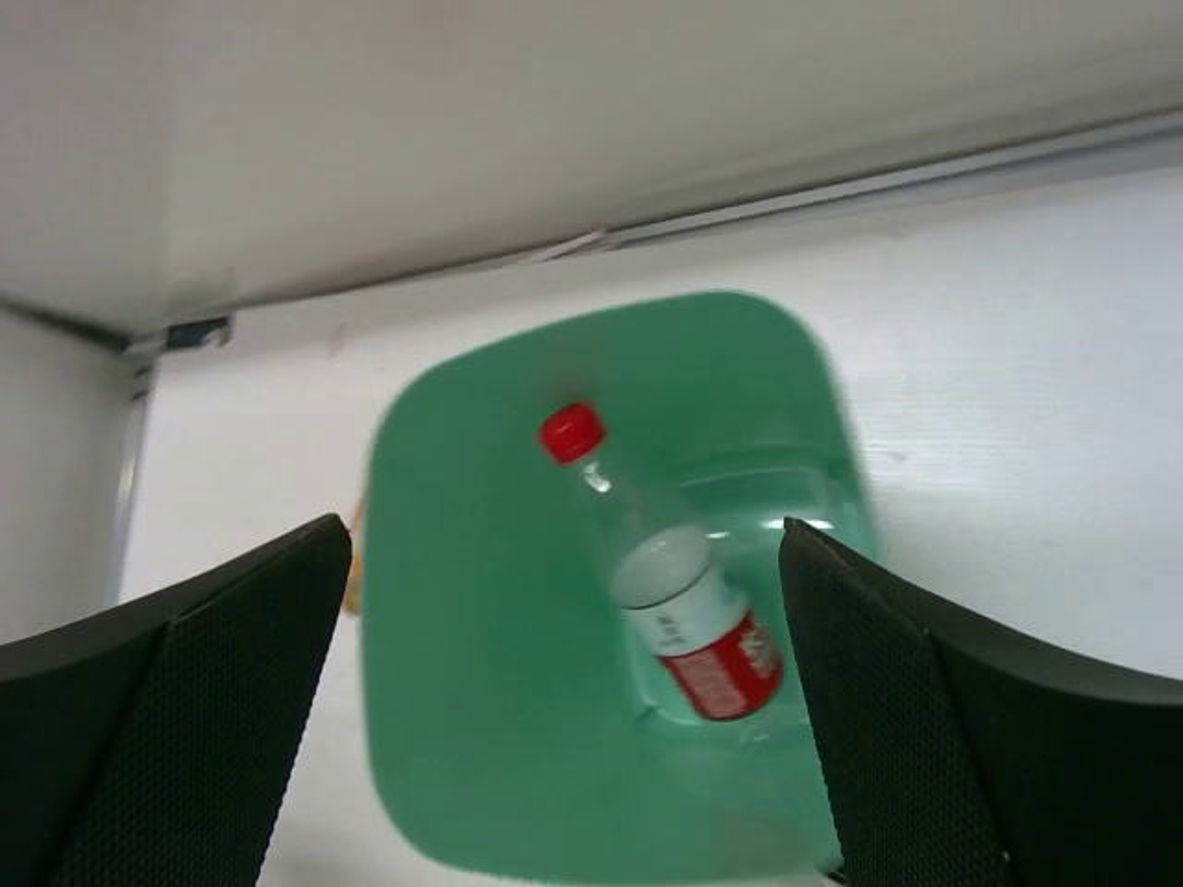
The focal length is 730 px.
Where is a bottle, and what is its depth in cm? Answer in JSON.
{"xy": [695, 623], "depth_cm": 39.3}
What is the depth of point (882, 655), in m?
0.097
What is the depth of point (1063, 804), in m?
0.060
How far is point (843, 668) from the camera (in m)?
0.112
